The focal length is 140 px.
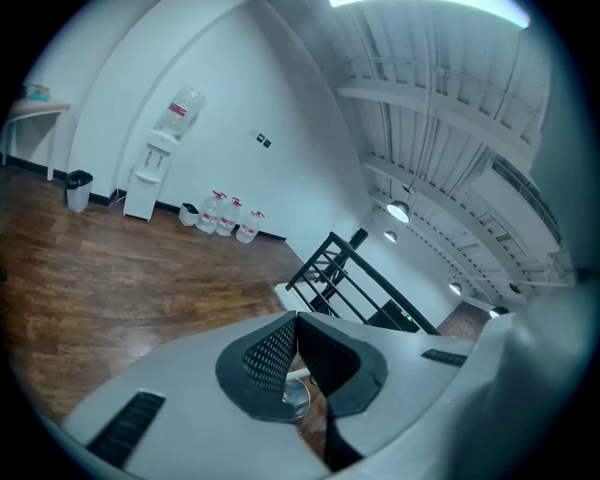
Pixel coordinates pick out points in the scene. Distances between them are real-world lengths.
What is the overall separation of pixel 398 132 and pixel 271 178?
232.1 cm

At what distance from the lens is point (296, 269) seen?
2.520 meters

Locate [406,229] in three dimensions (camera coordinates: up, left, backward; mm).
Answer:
(300, -3927, -4536)

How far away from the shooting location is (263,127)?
4.857 ft

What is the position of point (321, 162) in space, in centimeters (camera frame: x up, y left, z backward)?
(137.2, -38.1, -241.0)

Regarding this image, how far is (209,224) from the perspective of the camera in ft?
5.282

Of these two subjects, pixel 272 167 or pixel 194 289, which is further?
pixel 272 167

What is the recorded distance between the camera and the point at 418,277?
4.048 metres

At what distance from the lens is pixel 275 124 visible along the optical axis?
60.35 inches

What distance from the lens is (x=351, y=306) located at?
1247mm

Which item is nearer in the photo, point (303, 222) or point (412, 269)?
point (303, 222)

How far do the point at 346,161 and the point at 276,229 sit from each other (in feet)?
6.784

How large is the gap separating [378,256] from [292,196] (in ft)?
13.589

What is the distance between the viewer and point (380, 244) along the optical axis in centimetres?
495.9

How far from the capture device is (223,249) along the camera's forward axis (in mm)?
1625

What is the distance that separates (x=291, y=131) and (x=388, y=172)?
2253mm

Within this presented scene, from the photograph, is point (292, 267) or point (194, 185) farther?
point (292, 267)
